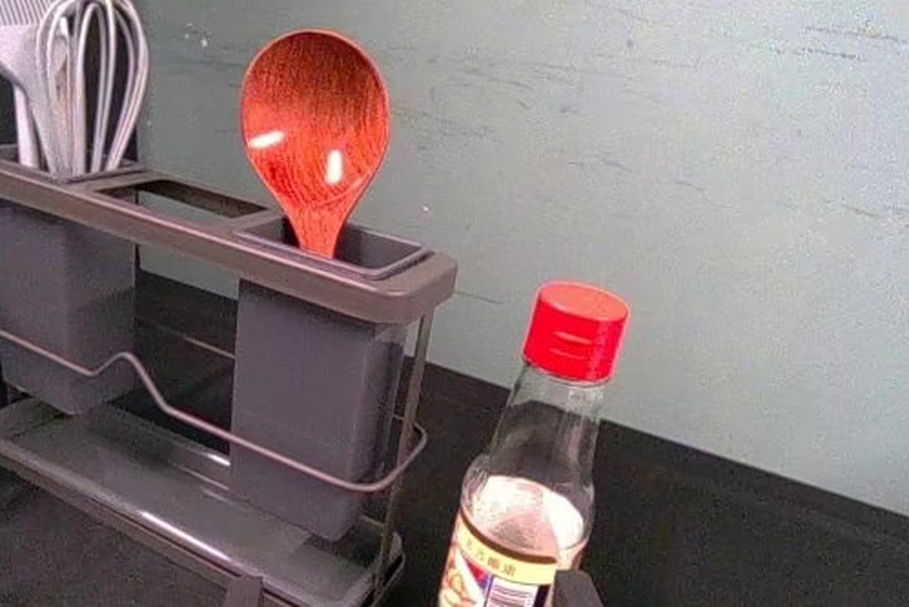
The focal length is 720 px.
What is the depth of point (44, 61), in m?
0.311
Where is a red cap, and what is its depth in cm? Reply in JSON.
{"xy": [576, 321], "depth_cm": 21.4}
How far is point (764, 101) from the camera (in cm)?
65.9
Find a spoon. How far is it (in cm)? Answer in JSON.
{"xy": [314, 108], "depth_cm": 28.8}
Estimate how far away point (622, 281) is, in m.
0.770
